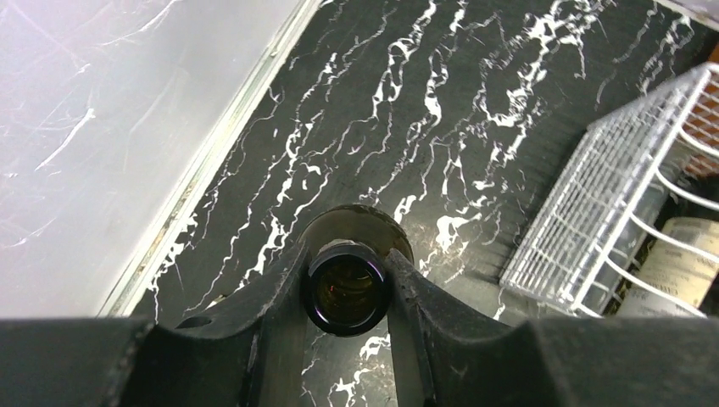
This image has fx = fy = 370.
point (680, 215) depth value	34 centimetres.
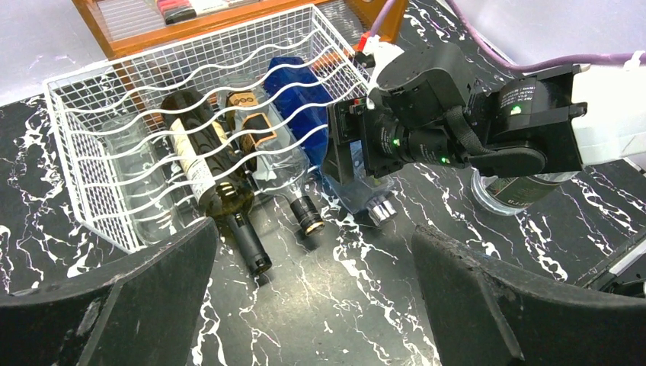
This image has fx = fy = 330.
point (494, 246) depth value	48 centimetres.
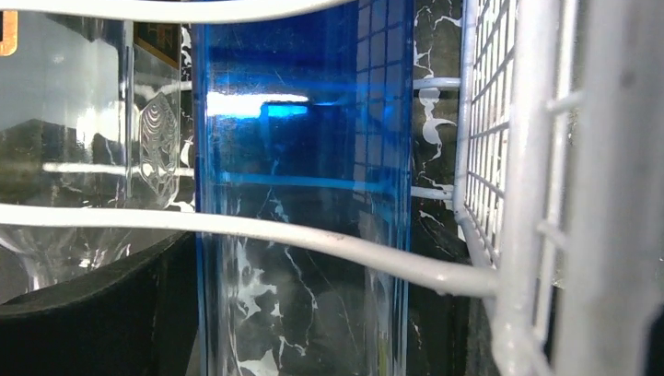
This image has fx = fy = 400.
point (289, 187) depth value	15 centimetres.
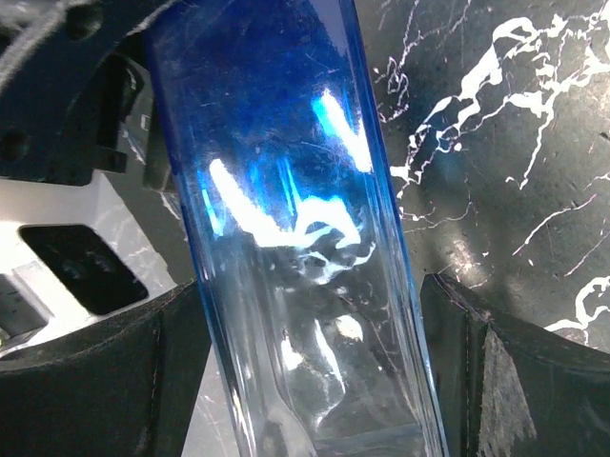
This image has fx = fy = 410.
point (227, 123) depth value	12 centimetres.
